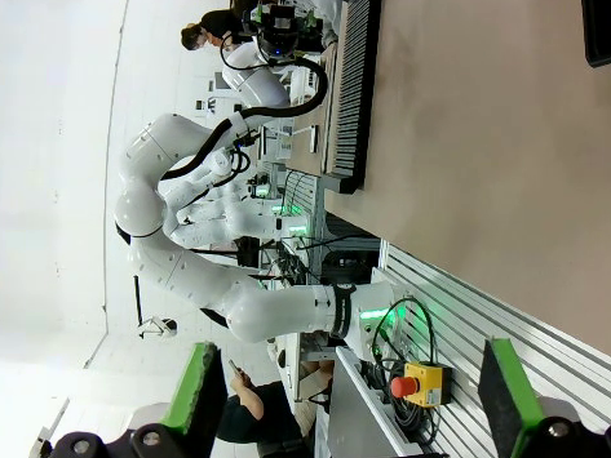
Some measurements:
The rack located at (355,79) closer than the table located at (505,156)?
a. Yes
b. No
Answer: b. No
